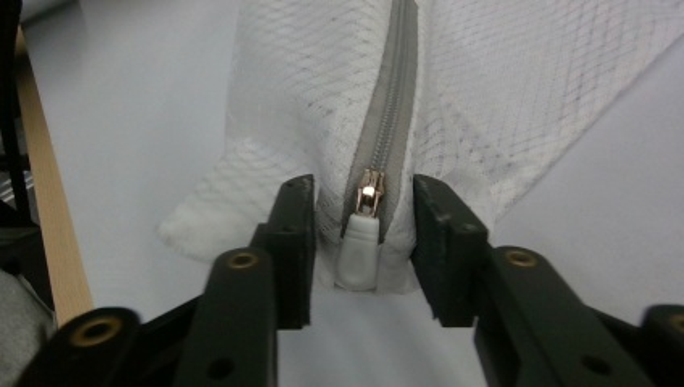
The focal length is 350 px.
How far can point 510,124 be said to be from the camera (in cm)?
17.1

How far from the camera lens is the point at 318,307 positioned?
0.495 ft

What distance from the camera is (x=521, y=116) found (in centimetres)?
17.2

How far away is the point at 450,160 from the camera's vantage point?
0.545 feet

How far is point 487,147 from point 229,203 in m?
0.125

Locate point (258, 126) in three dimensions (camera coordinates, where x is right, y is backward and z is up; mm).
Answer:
(-41, -173, 33)

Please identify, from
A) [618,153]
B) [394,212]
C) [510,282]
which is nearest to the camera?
[510,282]

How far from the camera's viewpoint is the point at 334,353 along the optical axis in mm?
142

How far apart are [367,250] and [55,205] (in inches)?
8.43

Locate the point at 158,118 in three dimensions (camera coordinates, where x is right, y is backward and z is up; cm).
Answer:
(-11.8, -22.6, 4.8)

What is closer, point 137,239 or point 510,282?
point 510,282

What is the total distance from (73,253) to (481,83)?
241mm

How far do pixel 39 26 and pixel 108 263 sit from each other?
0.894 ft

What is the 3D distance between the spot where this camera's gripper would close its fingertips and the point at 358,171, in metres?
0.014

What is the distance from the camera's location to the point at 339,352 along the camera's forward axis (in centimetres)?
14.1

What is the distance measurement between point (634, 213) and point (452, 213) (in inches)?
4.38

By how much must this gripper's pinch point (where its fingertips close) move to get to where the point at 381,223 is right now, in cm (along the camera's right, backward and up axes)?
(0.3, 0.9, -0.2)

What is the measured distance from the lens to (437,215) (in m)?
0.082

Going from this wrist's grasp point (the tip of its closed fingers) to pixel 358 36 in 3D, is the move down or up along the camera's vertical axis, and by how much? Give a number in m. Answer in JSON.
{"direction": "up", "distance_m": 0.071}

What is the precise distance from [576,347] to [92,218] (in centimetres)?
23.3

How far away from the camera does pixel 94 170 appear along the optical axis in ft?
0.715

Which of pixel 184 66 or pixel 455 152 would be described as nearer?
pixel 455 152

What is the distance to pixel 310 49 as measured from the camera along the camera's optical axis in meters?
0.155

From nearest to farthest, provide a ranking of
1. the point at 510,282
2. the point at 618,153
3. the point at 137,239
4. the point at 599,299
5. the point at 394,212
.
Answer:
the point at 510,282 < the point at 394,212 < the point at 599,299 < the point at 618,153 < the point at 137,239

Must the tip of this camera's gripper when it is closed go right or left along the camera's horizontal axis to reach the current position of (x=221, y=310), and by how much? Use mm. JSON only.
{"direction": "left", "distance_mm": 29}

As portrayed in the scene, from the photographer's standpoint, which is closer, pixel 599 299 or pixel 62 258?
pixel 599 299

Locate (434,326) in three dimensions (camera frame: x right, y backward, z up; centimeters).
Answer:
(3.7, -13.8, -5.3)
